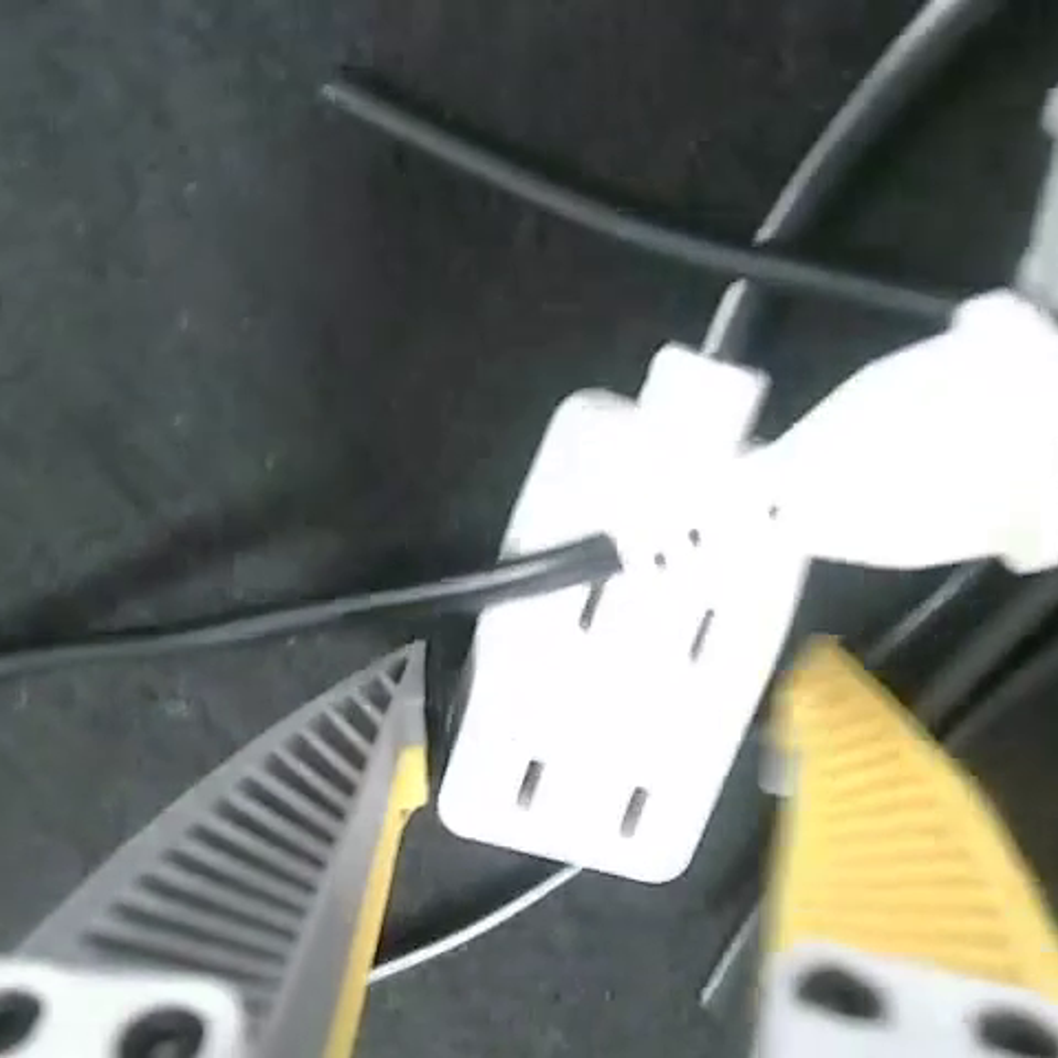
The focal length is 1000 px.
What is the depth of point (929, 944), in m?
0.08
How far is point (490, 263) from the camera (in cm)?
10.7
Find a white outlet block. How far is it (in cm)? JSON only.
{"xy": [616, 693], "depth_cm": 10.4}
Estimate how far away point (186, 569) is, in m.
0.12
